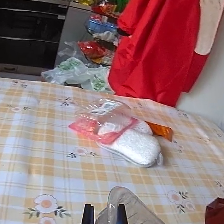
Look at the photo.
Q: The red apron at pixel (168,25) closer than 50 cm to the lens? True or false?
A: False.
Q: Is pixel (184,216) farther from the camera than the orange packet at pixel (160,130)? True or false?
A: False.
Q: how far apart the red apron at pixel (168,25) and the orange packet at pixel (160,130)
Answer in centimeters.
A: My estimate is 38.3 cm.
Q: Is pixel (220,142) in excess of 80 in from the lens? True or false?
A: False.
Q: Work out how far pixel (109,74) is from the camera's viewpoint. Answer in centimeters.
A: It's roughly 116.1 cm from the lens.
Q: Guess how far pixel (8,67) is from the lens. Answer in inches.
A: Roughly 78.6 in.
